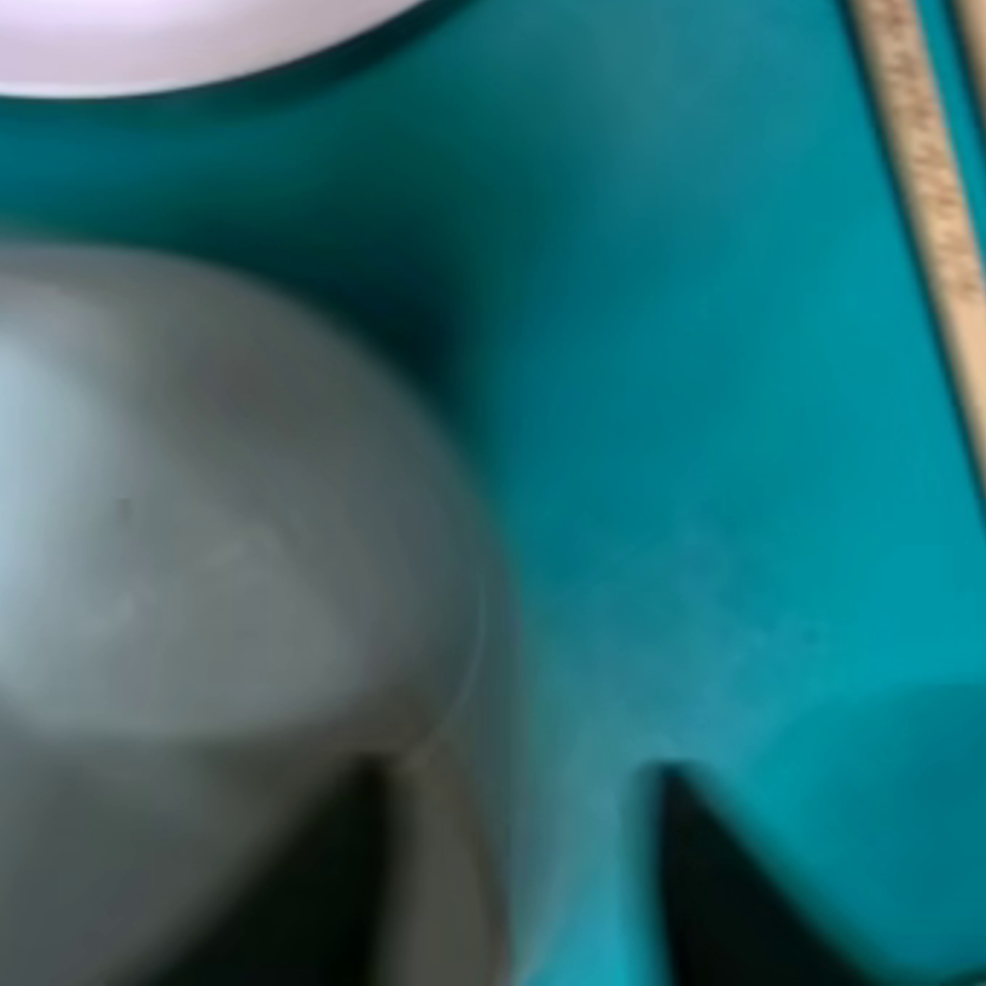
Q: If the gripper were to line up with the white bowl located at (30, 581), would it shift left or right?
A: Looks like left.
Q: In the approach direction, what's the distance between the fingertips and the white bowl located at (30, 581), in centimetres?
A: Looks like 5 cm.
